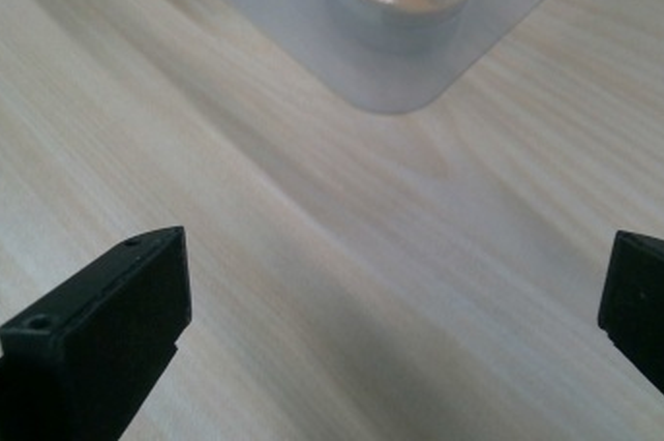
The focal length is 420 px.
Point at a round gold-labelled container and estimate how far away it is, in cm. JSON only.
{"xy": [399, 10], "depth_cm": 18.0}
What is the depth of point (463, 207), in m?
0.16
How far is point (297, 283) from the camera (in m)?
0.15
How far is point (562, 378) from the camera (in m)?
0.14
